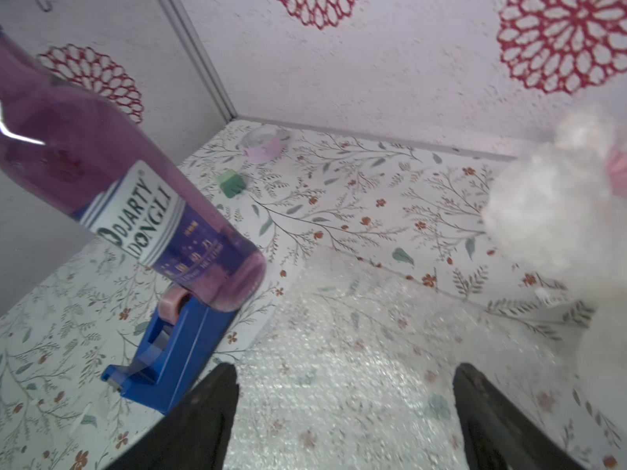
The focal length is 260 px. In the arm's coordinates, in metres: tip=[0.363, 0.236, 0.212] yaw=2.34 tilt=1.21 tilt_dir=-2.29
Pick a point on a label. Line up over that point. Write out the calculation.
Label: at (138, 214)
Where the gripper would land: (396, 445)
Gap right in the image ≈ -0.104 m
Gap up in the image ≈ 0.070 m
Image right, in the arm's axes = (cos(yaw), sin(yaw)) = (cos(2.34), sin(2.34)) = (-0.696, 0.718)
Image up, in the arm's axes = (-sin(yaw), cos(yaw)) = (-0.718, -0.696)
Move = gap right × image right + gap up × image up = -0.104 × (-0.696, 0.718) + 0.070 × (-0.718, -0.696) = (0.022, -0.123) m
Target = tip + move = (0.363, 0.236) + (0.022, -0.123) = (0.385, 0.113) m
Distance to move = √(0.022² + (-0.123)²) = 0.125 m
Lined up already (within 0.02 m)? 0.125 ≥ 0.02, so no
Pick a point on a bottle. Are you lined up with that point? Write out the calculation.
Bottle: at (64, 144)
Where the gripper would land: (396, 445)
Gap right in the image ≈ -0.112 m
Gap up in the image ≈ 0.077 m
Image right, in the arm's axes = (cos(yaw), sin(yaw)) = (cos(2.34), sin(2.34)) = (-0.696, 0.718)
Image up, in the arm's axes = (-sin(yaw), cos(yaw)) = (-0.718, -0.696)
Move = gap right × image right + gap up × image up = -0.112 × (-0.696, 0.718) + 0.077 × (-0.718, -0.696) = (0.023, -0.134) m
Target = tip + move = (0.363, 0.236) + (0.023, -0.134) = (0.386, 0.102) m
Distance to move = √(0.023² + (-0.134)²) = 0.136 m
Lined up (within 0.02 m)? 0.136 ≥ 0.02, so no
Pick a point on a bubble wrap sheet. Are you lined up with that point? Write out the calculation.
Bubble wrap sheet: at (347, 369)
Where the gripper would land: (396, 445)
Gap right in the image ≈ -0.045 m
Gap up in the image ≈ 0.062 m
Image right, in the arm's axes = (cos(yaw), sin(yaw)) = (cos(2.34), sin(2.34)) = (-0.696, 0.718)
Image up, in the arm's axes = (-sin(yaw), cos(yaw)) = (-0.718, -0.696)
Move = gap right × image right + gap up × image up = -0.045 × (-0.696, 0.718) + 0.062 × (-0.718, -0.696) = (-0.013, -0.075) m
Target = tip + move = (0.363, 0.236) + (-0.013, -0.075) = (0.350, 0.161) m
Distance to move = √((-0.013)² + (-0.075)²) = 0.076 m
Lined up (within 0.02 m)? 0.076 ≥ 0.02, so no
